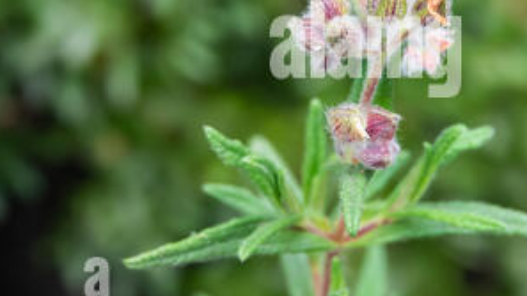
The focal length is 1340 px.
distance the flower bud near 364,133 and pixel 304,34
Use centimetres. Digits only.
2.2
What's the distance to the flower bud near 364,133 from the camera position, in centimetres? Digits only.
22.3
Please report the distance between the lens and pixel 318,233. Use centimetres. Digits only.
24.0
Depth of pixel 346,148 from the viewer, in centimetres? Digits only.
23.0
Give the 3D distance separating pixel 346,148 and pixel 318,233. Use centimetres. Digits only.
2.0
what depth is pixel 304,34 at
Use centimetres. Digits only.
23.2
